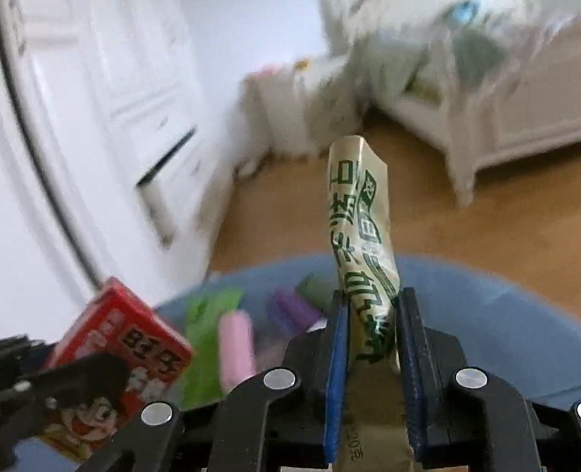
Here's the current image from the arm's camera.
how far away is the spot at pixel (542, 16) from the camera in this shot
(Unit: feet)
9.1 ft

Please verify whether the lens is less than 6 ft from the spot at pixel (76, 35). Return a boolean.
true

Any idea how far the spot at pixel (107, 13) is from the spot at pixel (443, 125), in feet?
4.4 ft

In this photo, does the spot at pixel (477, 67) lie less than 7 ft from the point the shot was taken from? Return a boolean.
true

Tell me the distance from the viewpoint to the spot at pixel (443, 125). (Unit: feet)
4.6 ft

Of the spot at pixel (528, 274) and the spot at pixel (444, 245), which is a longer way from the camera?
the spot at pixel (444, 245)

